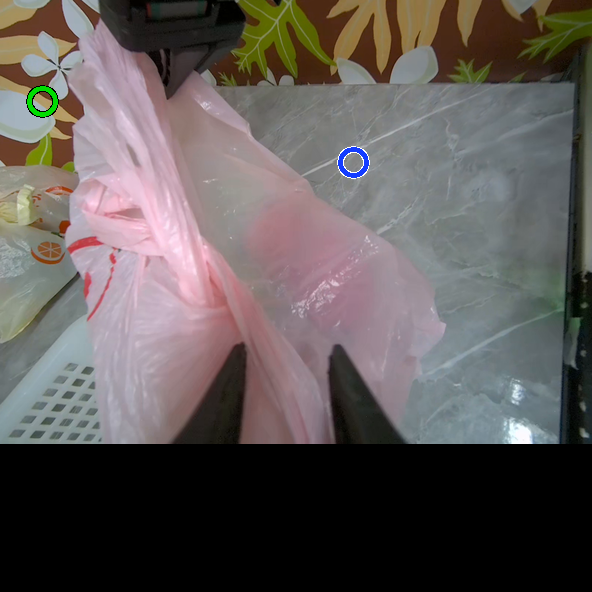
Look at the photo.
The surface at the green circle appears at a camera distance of 0.427 m.
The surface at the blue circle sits 0.333 m from the camera.
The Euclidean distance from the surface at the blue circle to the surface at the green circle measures 0.561 m.
